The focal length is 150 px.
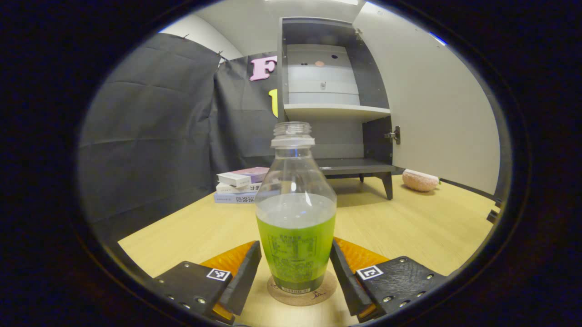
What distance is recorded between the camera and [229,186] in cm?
52.1

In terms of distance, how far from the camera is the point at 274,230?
0.318 feet

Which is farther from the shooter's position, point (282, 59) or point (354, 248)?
point (282, 59)

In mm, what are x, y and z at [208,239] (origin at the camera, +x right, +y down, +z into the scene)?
(-199, 203, 267)

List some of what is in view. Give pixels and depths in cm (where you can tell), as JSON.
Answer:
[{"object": "bottle", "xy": [295, 218], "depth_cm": 9.6}, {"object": "coaster", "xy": [303, 299]}]

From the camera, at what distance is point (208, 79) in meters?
0.966

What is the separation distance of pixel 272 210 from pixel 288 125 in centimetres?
7.7

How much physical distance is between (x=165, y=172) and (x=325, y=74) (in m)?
1.127

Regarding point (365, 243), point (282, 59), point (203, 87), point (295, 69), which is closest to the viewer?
point (365, 243)

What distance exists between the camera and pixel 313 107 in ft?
1.223

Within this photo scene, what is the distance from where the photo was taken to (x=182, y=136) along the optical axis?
30.57 inches

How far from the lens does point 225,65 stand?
1057 millimetres

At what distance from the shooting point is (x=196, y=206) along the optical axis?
1.474ft

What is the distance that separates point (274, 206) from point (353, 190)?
0.552 metres

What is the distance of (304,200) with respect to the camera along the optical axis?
102mm

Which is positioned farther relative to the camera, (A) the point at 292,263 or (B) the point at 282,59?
(B) the point at 282,59

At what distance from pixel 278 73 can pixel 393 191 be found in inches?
26.40

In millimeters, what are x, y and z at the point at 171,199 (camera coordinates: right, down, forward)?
(-742, 239, 656)
